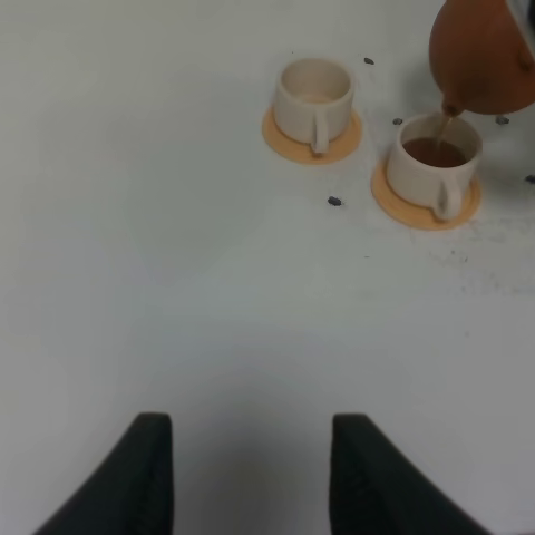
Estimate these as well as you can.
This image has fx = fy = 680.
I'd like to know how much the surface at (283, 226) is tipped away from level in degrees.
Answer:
0
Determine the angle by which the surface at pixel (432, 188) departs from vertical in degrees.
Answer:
1
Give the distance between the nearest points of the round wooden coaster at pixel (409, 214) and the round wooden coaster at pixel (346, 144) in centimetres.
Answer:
3
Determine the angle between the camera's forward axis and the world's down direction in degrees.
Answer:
38
